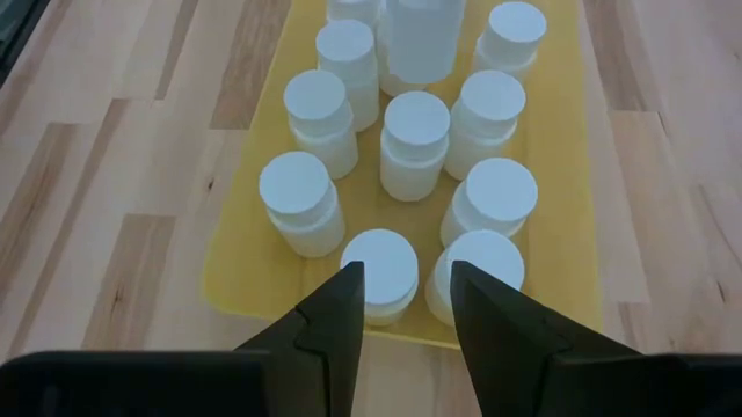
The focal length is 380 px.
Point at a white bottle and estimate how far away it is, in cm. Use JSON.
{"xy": [297, 187], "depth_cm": 19.0}
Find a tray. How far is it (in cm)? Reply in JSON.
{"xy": [269, 266], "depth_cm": 24.0}
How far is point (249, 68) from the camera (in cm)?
31.4
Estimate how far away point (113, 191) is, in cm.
27.1
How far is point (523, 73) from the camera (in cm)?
24.9
